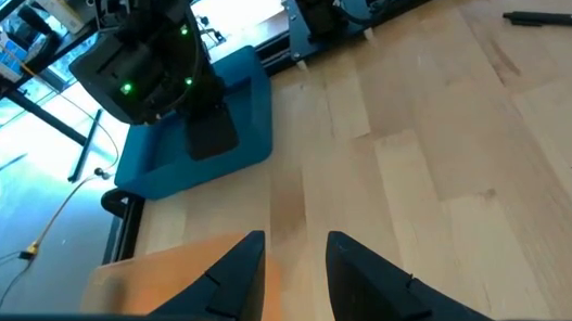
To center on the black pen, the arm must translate right.
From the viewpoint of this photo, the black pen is 15 inches away.
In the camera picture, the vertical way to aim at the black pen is up.
